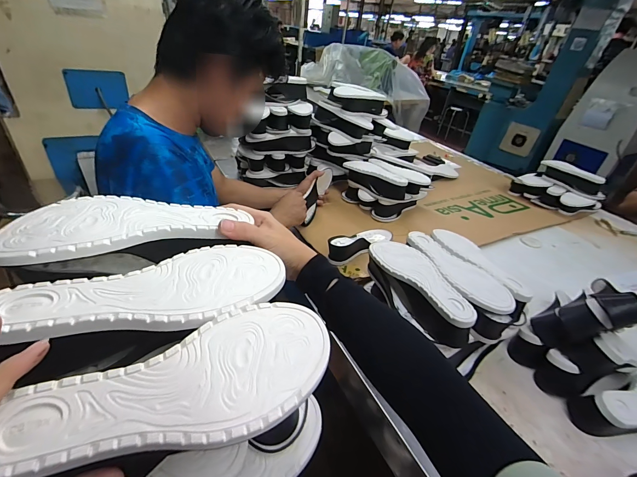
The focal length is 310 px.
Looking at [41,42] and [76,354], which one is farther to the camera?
[41,42]

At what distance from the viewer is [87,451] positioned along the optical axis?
0.171m

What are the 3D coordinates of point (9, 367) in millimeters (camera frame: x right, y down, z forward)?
(-178, 74, 178)

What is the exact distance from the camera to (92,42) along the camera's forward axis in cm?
112.8

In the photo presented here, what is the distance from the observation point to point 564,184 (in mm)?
1183

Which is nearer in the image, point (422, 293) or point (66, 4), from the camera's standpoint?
point (422, 293)

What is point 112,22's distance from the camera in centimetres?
112.3

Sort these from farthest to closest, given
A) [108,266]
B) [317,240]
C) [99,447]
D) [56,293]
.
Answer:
[317,240], [108,266], [56,293], [99,447]

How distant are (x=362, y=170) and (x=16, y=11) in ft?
4.084

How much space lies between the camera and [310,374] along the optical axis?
0.227 metres

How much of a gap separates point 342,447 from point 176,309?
1.017 m

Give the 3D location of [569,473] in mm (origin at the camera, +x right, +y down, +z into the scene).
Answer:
(366, 343, 452)

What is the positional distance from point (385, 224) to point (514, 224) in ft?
1.651

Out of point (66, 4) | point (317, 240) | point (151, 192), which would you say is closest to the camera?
point (151, 192)

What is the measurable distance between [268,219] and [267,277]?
10.6 centimetres

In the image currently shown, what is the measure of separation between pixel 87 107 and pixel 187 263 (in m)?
1.354

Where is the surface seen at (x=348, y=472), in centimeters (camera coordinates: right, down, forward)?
(9.5, 75.2, 99.3)

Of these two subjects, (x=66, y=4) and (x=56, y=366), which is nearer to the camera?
(x=56, y=366)

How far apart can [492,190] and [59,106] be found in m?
1.776

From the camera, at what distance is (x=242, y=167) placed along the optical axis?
1.149 meters

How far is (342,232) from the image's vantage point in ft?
3.012

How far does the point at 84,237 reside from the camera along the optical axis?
268mm

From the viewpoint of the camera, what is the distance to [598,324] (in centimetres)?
51.7
